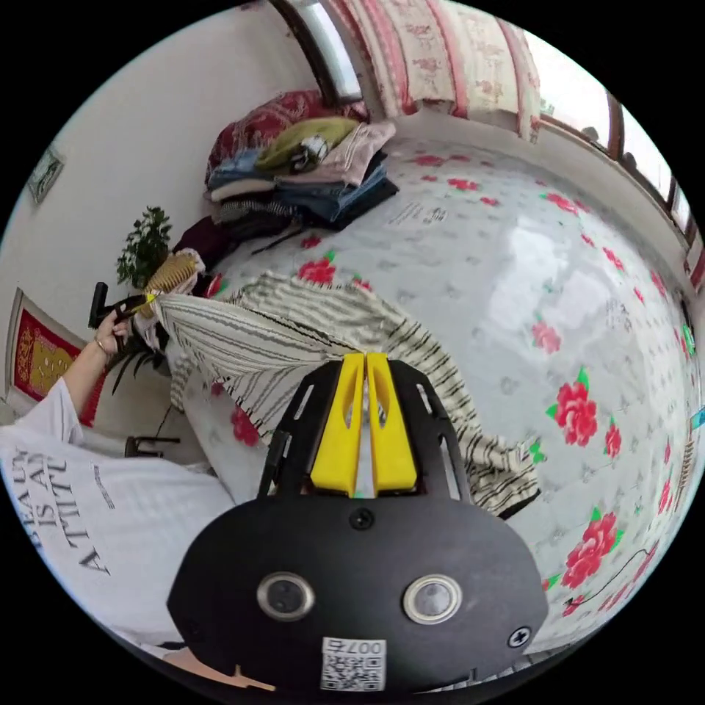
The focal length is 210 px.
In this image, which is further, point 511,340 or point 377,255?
point 377,255

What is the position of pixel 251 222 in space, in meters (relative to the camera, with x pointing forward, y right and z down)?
(0.899, -0.554, -0.735)

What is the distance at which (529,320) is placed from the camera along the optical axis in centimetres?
46.1

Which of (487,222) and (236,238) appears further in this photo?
(236,238)

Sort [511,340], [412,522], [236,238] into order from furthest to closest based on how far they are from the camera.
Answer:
[236,238], [511,340], [412,522]

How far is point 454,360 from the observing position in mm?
479

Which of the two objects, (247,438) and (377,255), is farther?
(377,255)

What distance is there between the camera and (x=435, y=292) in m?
0.568

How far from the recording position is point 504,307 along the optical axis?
495 mm

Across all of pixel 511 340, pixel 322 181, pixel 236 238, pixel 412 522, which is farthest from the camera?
pixel 236 238

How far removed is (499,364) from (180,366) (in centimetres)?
117.7

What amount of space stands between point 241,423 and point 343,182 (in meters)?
0.885

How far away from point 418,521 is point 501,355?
21.55 inches

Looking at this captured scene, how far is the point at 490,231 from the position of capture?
0.617 metres

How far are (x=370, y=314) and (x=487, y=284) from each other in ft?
1.245

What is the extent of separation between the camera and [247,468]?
481mm

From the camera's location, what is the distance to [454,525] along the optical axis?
4.0cm

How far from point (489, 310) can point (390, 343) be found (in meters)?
0.306

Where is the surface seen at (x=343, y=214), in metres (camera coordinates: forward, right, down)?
(0.761, -0.045, -0.615)

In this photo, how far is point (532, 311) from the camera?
18.40 inches

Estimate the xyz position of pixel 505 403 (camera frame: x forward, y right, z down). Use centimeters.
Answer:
(40.7, 35.9, 10.5)

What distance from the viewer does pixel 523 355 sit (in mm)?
434

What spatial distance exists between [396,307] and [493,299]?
29.5 centimetres
